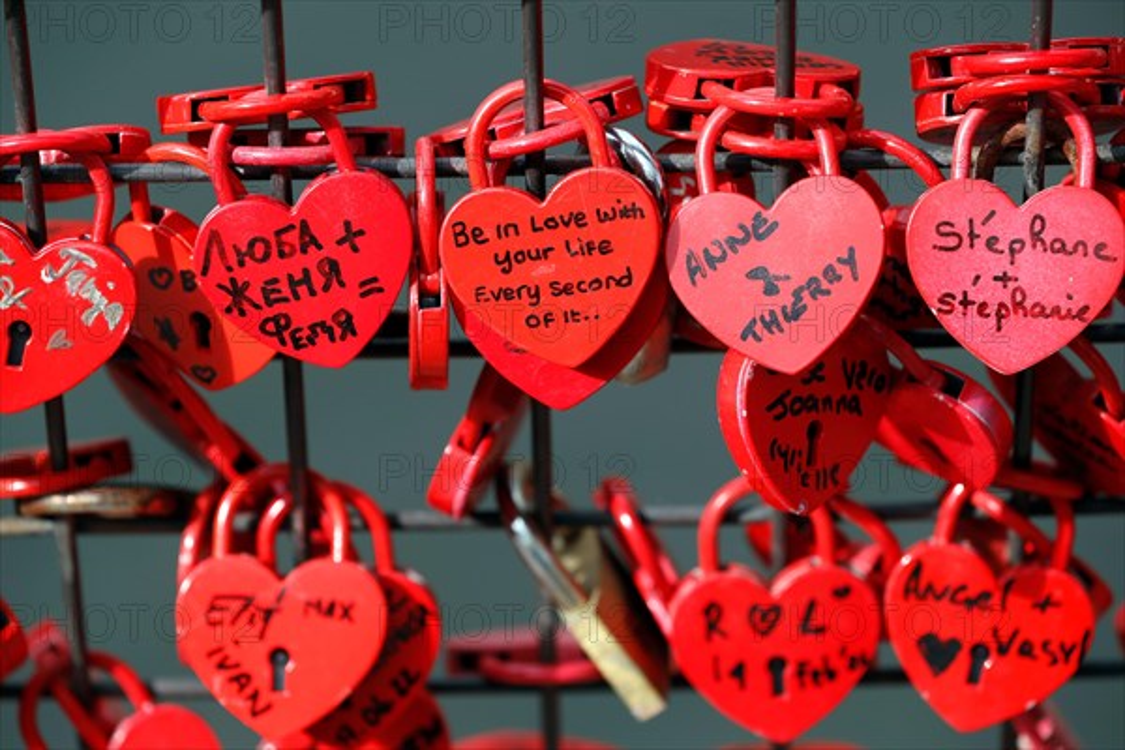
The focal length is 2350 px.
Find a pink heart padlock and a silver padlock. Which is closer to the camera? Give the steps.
Pink heart padlock: at (1015, 254), depth: about 56.6 cm
Silver padlock: at (591, 599), depth: about 65.3 cm
Depths: 56.6 < 65.3
Answer: pink heart padlock
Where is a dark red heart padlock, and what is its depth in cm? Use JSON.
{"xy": [550, 246], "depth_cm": 57.4}
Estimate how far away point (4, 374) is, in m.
0.595
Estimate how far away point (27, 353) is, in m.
0.594
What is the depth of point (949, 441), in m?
0.604
